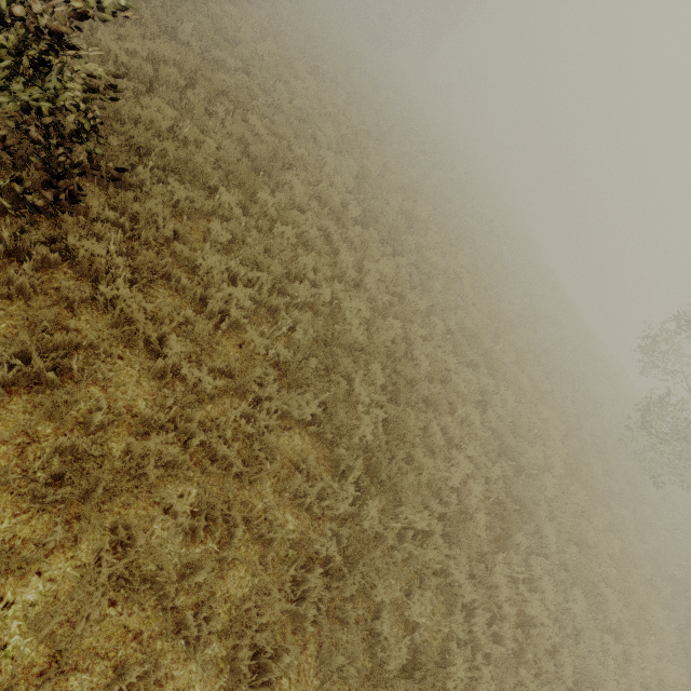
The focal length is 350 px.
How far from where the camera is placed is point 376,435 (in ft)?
20.0

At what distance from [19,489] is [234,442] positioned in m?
2.00

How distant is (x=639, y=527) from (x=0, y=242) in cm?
1672

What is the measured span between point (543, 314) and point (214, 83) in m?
19.7

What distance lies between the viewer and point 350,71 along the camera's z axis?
820 inches

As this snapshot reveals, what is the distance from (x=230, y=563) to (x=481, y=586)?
4430 mm

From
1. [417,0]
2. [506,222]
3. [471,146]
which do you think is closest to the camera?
[506,222]

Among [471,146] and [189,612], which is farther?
[471,146]

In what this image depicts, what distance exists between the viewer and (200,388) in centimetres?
430

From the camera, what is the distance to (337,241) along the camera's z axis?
877 centimetres

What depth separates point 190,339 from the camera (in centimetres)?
493

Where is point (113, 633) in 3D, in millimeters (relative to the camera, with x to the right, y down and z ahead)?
(-1990, 2472, 2969)

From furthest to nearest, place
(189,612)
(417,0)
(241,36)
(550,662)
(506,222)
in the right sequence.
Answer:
(417,0), (506,222), (241,36), (550,662), (189,612)

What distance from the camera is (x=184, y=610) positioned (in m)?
3.34

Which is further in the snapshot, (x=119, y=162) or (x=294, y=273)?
(x=294, y=273)

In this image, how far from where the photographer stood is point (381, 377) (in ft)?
22.0

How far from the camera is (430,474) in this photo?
21.2ft

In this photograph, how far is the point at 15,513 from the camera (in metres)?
2.96

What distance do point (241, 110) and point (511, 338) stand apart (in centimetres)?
1196

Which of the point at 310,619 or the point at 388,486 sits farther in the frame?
the point at 388,486

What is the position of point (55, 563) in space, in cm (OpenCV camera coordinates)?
(-249, 187, 296)

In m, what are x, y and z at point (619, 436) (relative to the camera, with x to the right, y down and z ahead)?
(13.24, 4.41, 16.72)
